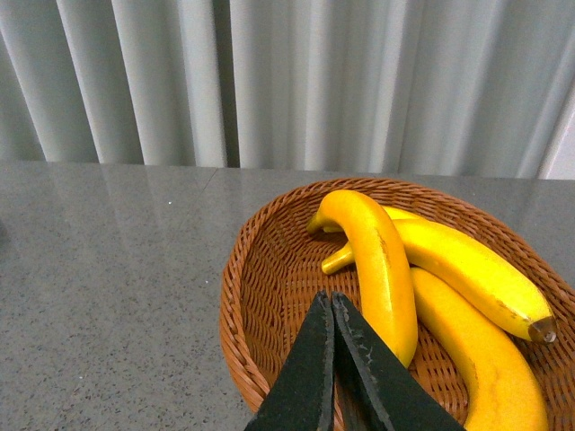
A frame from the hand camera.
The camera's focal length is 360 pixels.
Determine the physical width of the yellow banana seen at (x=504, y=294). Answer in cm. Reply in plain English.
roughly 4.0 centimeters
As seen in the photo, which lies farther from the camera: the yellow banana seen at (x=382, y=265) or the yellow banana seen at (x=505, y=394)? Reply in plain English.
The yellow banana seen at (x=382, y=265) is farther.
